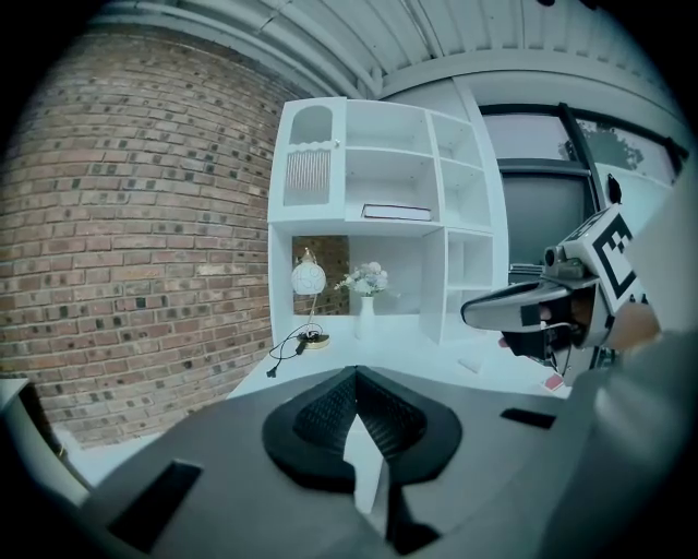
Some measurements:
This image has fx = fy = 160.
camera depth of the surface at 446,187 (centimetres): 80.2
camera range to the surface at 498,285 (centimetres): 69.8
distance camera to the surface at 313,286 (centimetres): 58.3
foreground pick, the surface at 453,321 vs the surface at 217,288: surface at 217,288
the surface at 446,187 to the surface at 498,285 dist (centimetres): 61.9
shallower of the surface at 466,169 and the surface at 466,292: surface at 466,169
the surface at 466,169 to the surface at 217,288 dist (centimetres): 128.7
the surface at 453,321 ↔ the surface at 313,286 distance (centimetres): 79.2
